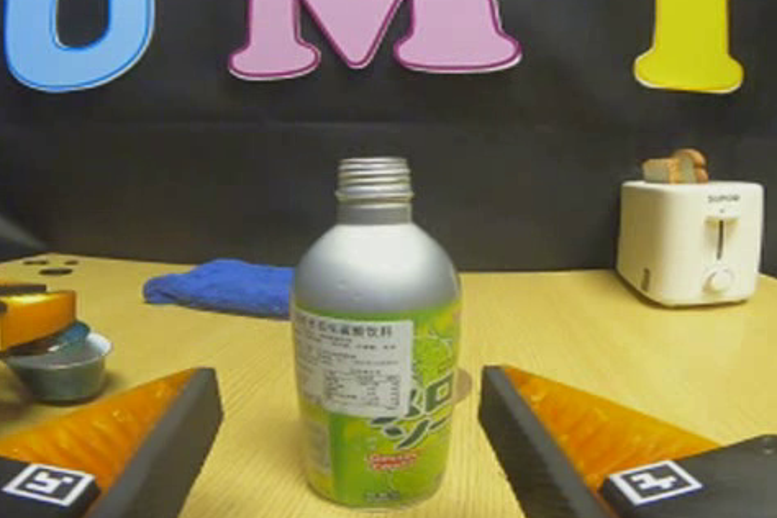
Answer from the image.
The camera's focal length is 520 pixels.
Bucketing x into two bins where bin 0 is the right half, which does the part of the towel at (x=227, y=284) fall in, column 0 or column 1?
Answer: column 1
If you pull the towel at (x=227, y=284) toward the centre of the photo, on which side of it are you, left or right?
Answer: right
